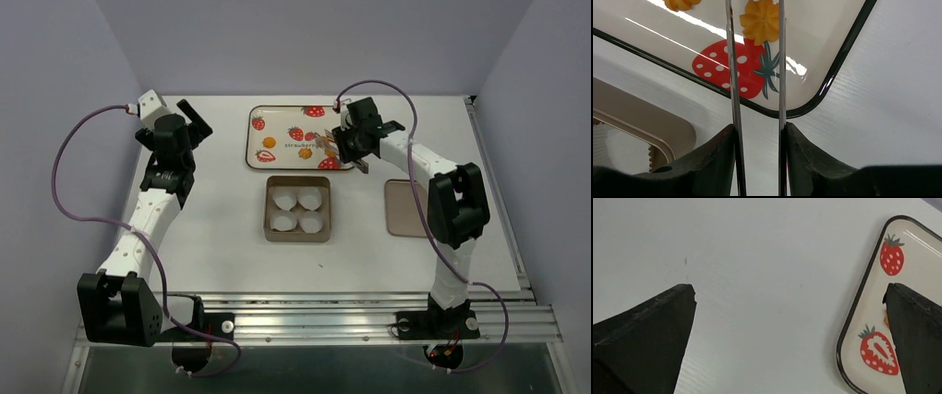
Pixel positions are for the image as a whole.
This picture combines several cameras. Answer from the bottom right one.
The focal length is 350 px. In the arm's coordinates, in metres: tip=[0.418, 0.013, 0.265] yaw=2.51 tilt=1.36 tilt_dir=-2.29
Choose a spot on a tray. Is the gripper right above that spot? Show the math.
Tray: pixel (935, 274)
Spot straight below the gripper: (710, 368)
Error right in the image ~ 0.303 m
Error up in the image ~ 0.141 m
Image right, in the arm's axes = (cos(yaw), sin(yaw)) = (cos(2.51), sin(2.51)) = (-0.807, 0.590)
Image up, in the arm's axes = (-sin(yaw), cos(yaw)) = (-0.590, -0.807)
Move = error right * image right + error up * image up = 0.303 * (-0.807, 0.590) + 0.141 * (-0.590, -0.807) = (-0.328, 0.065) m
New position = tip + move = (0.418, 0.013) + (-0.328, 0.065) = (0.090, 0.078) m
Length of the move = sqrt((-0.328)**2 + 0.065**2) = 0.334 m
Lined up (within 0.02 m)? 0.334 >= 0.02, so no
